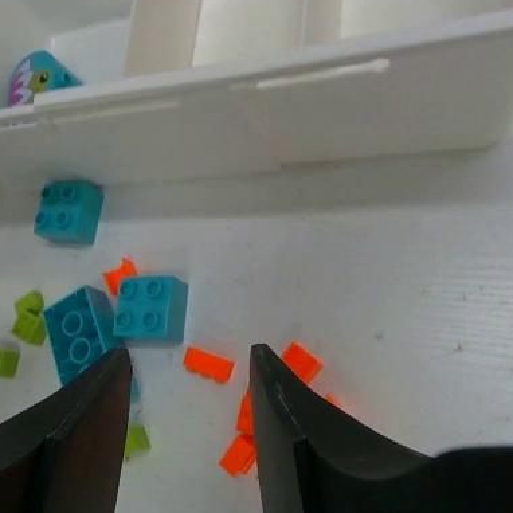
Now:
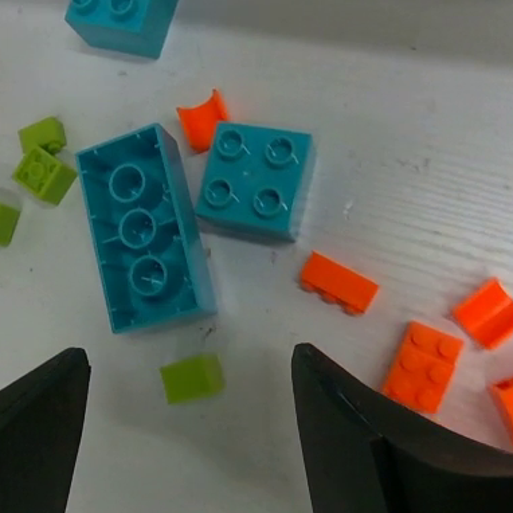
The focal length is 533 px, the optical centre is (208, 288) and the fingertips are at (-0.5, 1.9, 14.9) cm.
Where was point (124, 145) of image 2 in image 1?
[69, 301]
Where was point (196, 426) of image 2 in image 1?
[136, 479]
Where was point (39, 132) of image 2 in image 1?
[26, 301]
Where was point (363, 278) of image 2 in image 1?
[224, 359]
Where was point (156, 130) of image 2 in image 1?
[85, 289]
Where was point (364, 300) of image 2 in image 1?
[227, 373]
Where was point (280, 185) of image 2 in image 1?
[155, 309]
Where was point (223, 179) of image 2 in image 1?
[123, 311]
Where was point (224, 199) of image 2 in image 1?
[126, 323]
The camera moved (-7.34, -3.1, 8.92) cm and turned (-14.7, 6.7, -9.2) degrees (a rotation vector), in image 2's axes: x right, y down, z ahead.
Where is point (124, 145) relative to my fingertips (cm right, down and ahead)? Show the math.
Match in image 1: (69, 301)
Lens distortion: small
With the camera's turn undone = (69, 301) rotated by (14.7, -6.7, 9.2) degrees = (5, 130)
Parallax in x = 5 - 124 = -119 px
Pixels from centre = 5 - 208 = -203 px
Depth = (focal length * move right - pixels from centre * move ahead) / parallax = (533 * (-7.34) - (-203) * 8.92) / (-119) = (-3912.22 - (-1810.76)) / (-119) = -2101.46 / (-119) = 17.7 cm
Right of the camera = (x - centre x) * depth / focal length = (124 - 208) * 17.7 / 533 = -2.8 cm
Down from the camera = (y - centre y) * depth / focal length = (145 - 288) * 17.7 / 533 = -4.7 cm
From the fingertips = (right, down, depth) - fingertips = (-2.8, -4.7, 17.7) - (-0.5, 1.9, 14.9) = (-2.3, -6.6, 2.8) cm
Between the fingers? no
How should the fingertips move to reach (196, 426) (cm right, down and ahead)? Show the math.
Match in image 1: (136, 479)
Lens distortion: small
With the camera's turn undone = (136, 479) rotated by (14.7, -6.7, 9.2) degrees = (58, 320)
Parallax in x = 58 - 196 = -138 px
Pixels from centre = 58 - 208 = -150 px
Depth = (focal length * move right - pixels from centre * move ahead) / parallax = (533 * (-7.34) - (-150) * 8.92) / (-138) = (-3912.22 - (-1338)) / (-138) = -2574.22 / (-138) = 18.7 cm
Right of the camera = (x - centre x) * depth / focal length = (196 - 208) * 18.7 / 533 = -0.4 cm
Down from the camera = (y - centre y) * depth / focal length = (426 - 288) * 18.7 / 533 = 4.8 cm
From the fingertips = (right, down, depth) - fingertips = (-0.4, 4.8, 18.7) - (-0.5, 1.9, 14.9) = (0.1, 2.9, 3.8) cm
Between the fingers? no
